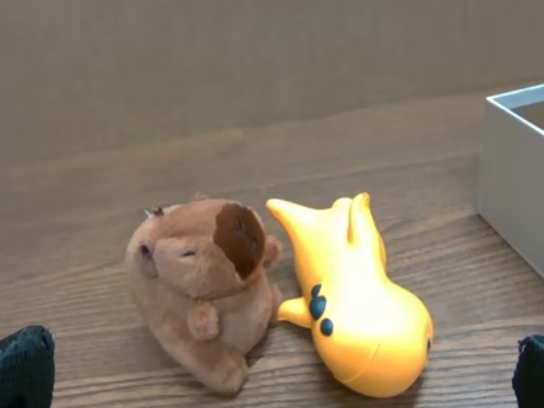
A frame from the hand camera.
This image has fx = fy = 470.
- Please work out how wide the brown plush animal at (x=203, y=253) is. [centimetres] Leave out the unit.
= 9.8
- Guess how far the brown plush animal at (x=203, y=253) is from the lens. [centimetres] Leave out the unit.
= 24.5
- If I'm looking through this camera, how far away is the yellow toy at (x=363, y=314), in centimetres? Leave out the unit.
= 23.8
